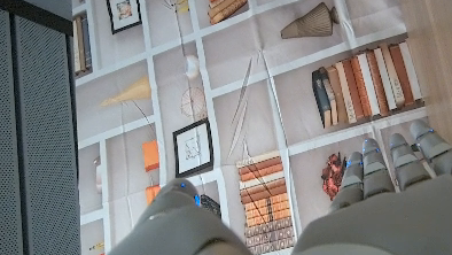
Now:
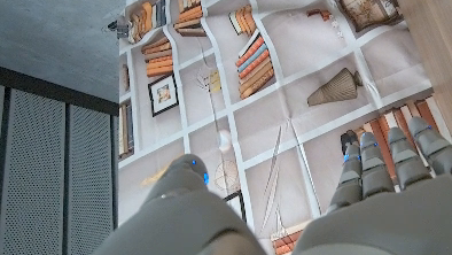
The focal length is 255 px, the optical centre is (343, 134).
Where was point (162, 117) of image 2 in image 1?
[123, 36]
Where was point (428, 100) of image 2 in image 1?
[401, 45]
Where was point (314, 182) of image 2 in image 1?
[283, 115]
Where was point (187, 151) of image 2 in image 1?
[151, 74]
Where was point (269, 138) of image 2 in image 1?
[239, 68]
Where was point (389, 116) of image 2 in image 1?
[362, 57]
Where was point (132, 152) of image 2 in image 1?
[90, 70]
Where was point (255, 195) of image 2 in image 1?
[222, 124]
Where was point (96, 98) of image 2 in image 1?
[46, 12]
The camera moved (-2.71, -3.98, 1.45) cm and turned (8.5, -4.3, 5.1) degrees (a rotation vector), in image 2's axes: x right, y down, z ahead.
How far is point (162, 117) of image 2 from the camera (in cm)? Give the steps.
Same point in image 1: (123, 36)
Lens distortion: small, but non-square pixels can throw off triangulation
Depth ≈ 72.1 cm
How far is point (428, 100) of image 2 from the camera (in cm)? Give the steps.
Same point in image 1: (401, 45)
Lens distortion: small, but non-square pixels can throw off triangulation
Depth ≈ 53.8 cm
